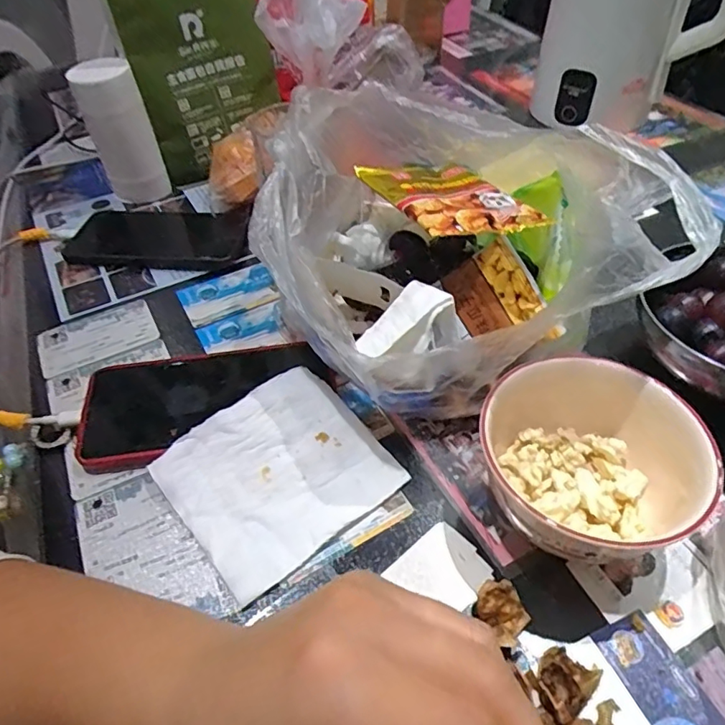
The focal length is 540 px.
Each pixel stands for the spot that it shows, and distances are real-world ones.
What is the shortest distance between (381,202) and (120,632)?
33.6cm

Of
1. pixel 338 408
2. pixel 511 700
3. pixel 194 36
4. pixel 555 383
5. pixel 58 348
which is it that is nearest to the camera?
pixel 511 700

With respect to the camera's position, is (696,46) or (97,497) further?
(696,46)

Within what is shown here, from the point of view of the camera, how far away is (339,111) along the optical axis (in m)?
0.398

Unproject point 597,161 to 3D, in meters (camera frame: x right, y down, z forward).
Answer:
(0.153, -0.130, 0.353)

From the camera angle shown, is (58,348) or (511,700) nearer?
(511,700)

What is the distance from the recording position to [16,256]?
55.0 centimetres

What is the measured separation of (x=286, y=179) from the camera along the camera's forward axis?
34.0 cm

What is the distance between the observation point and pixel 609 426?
338 mm

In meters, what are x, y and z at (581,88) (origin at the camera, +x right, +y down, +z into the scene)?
(0.247, -0.308, 0.612)

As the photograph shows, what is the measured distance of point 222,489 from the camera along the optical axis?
0.330 meters

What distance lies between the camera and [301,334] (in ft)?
1.328

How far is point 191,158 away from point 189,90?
0.064 meters

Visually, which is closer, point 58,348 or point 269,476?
point 269,476

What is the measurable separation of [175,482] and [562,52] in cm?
59.7

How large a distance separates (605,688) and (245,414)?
0.805ft

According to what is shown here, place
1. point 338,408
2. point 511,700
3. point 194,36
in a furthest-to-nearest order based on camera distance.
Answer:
1. point 194,36
2. point 338,408
3. point 511,700

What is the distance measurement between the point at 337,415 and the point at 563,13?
20.74 inches

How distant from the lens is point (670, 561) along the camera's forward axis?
0.300 meters

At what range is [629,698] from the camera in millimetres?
253

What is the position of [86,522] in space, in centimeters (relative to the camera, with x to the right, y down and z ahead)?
(-16.6, 9.6, 32.7)

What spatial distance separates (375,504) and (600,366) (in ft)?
0.505

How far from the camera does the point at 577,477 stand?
31.6cm
